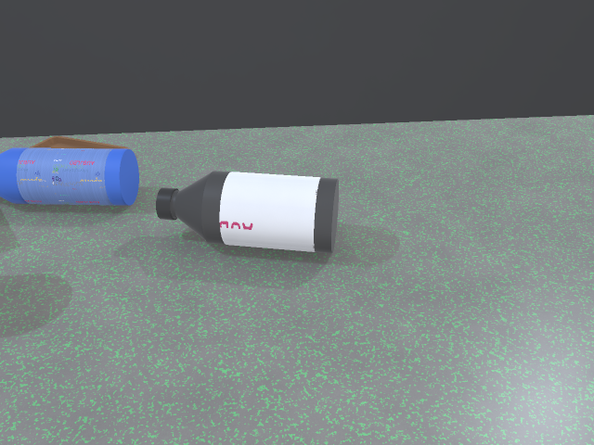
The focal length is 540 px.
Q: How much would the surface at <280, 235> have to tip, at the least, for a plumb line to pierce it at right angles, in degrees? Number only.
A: 82
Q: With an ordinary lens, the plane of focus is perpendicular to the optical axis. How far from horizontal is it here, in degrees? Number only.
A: 59
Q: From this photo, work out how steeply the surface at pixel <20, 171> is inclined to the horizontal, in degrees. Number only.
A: 56
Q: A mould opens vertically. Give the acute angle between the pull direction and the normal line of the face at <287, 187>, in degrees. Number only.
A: 20
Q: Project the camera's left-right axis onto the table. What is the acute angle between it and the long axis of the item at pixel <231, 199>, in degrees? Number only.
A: 9
